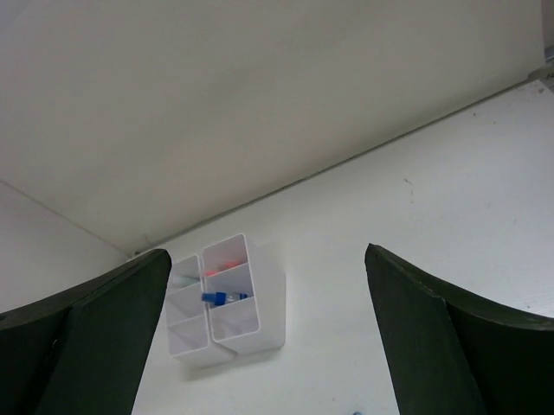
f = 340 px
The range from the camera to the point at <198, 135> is 0.728 metres.
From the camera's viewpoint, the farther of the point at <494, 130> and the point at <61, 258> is the point at <61, 258>.
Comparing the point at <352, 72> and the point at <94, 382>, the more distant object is the point at <352, 72>.
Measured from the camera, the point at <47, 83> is 0.646 metres away.
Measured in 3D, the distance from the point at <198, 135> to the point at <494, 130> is 0.560 metres.
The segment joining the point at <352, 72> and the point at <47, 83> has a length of 0.577 metres.
